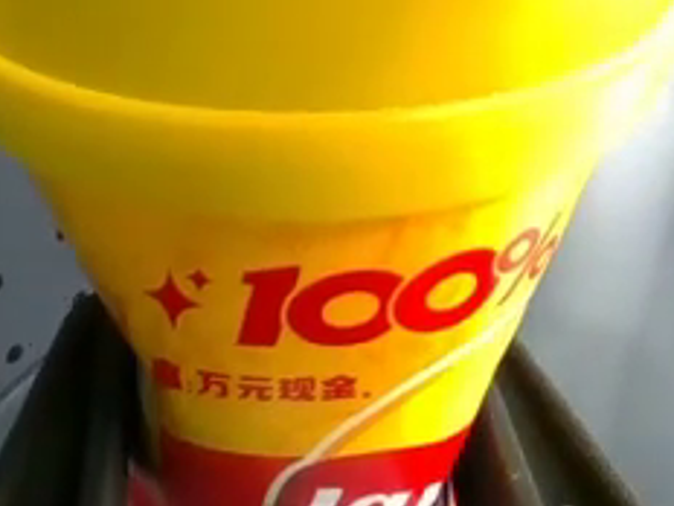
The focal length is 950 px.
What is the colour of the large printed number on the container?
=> Red
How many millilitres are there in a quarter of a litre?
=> 250 millilitres
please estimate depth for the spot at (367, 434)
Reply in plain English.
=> The depth is 8.4 centimetres.
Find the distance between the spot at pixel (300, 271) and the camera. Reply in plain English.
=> Approximately 6.9 centimetres.
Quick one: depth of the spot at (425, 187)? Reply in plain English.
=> The depth is 6.4 centimetres.
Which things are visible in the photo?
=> A yellow cup-like container with red printing, two dark gripper jaws and a pale grey background are visible.
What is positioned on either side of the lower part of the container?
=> A dark gripper jaw is on each side of the lower part of the container.
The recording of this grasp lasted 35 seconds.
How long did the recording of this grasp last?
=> 35 seconds
